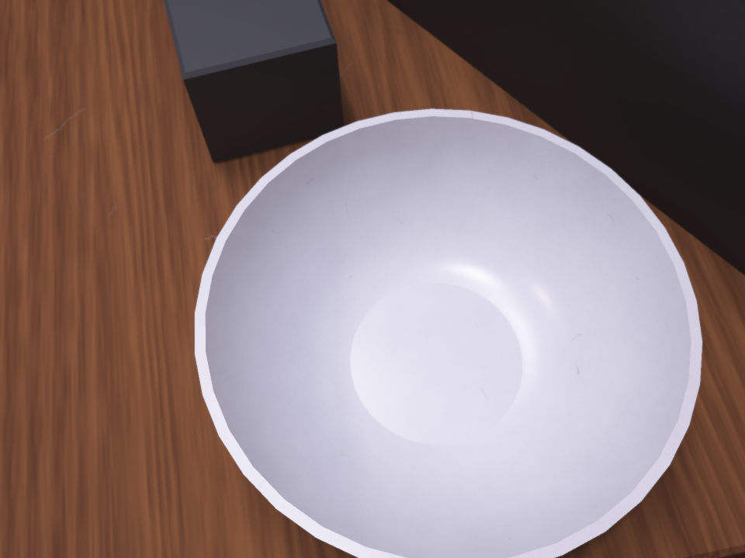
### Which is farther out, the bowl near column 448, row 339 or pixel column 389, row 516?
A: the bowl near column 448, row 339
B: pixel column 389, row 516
A: the bowl near column 448, row 339

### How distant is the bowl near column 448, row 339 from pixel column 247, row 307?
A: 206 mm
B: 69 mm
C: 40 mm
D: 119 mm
B: 69 mm

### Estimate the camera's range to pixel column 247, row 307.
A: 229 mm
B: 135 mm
A: 229 mm

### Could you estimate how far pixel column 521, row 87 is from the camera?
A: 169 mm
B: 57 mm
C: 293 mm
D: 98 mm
C: 293 mm

